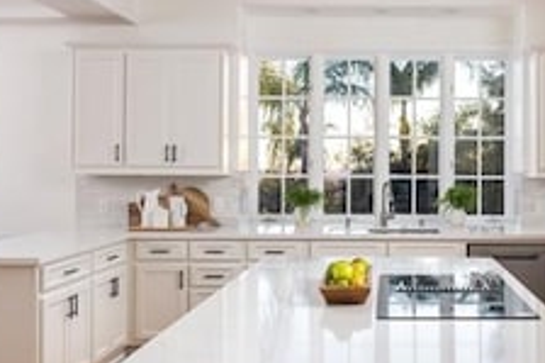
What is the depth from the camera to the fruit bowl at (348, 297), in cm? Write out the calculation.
Opposite edges: (321, 295), (370, 295)
Real size across the line of sight ≈ 16.7 cm
Size in the image = 370 - 321 = 49 px
Focal length ≈ 810 px
Depth = focal length * real size / size in the image = 810 * 16.7 / 49 = 276.1 cm
